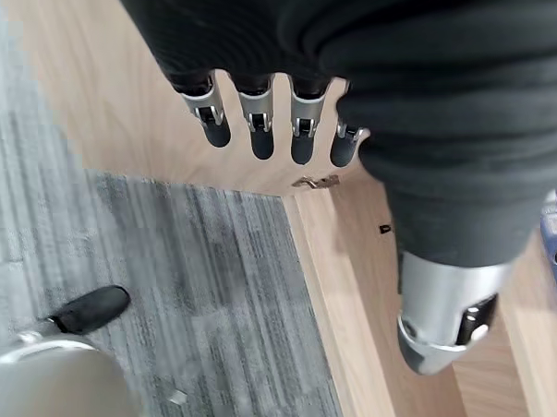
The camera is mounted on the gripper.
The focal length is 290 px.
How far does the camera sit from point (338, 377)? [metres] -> 0.640
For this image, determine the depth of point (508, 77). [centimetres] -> 4.8
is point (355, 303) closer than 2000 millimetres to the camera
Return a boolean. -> true
